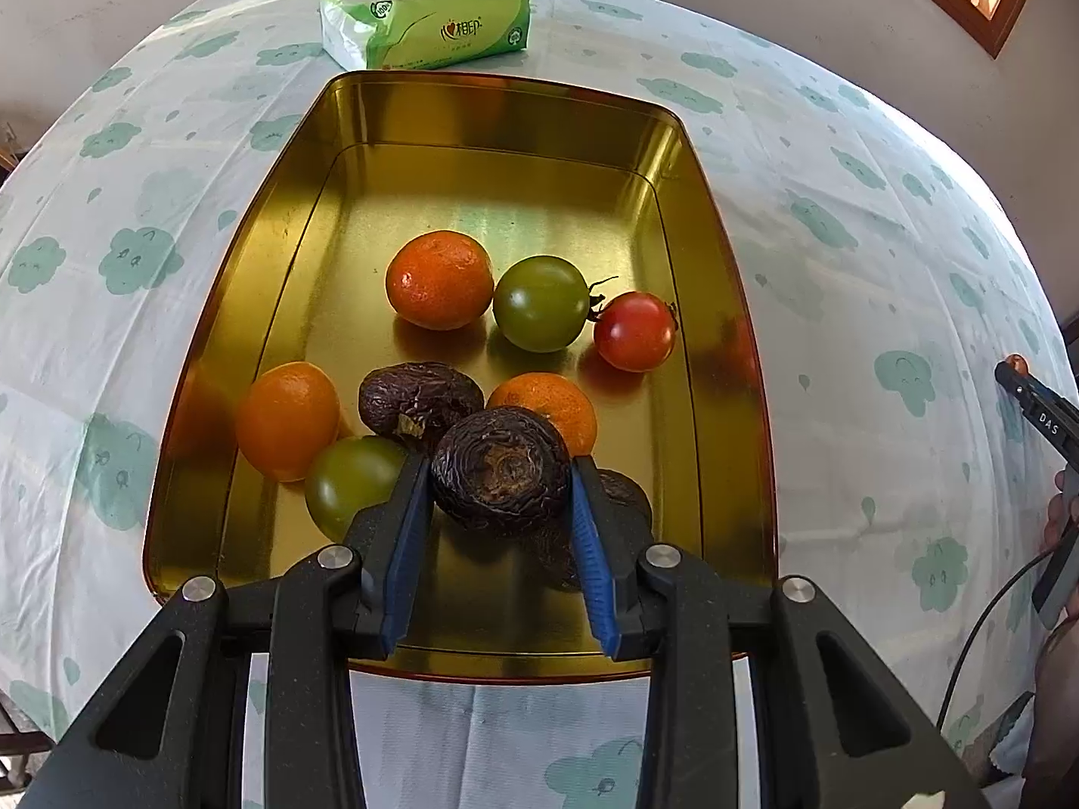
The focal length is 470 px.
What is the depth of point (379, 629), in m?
0.063
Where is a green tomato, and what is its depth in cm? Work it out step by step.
Position in the image: (542, 302)
Opposite edges: (493, 303), (589, 303)
Span in the image = 589 - 493 = 96 px
Physical span: about 3.5 cm
Depth = focal length * physical span / span in the image = 470 * 3.5 / 96 = 17.1 cm
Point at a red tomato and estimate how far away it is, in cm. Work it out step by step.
Position in the image: (635, 329)
Opposite edges: (628, 370), (641, 292)
Span in the image = sqrt((641 - 628)^2 + (370 - 292)^2) = 79 px
Physical span: about 3.0 cm
Depth = focal length * physical span / span in the image = 470 * 3.0 / 79 = 17.8 cm
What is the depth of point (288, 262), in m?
0.188
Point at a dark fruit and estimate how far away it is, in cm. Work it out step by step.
Position in the image: (500, 469)
Opposite edges: (432, 470), (570, 470)
Span in the image = 570 - 432 = 138 px
Physical span: about 3.4 cm
Depth = focal length * physical span / span in the image = 470 * 3.4 / 138 = 11.6 cm
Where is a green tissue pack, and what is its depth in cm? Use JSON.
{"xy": [458, 4], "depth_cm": 24.9}
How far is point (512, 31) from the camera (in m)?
0.287
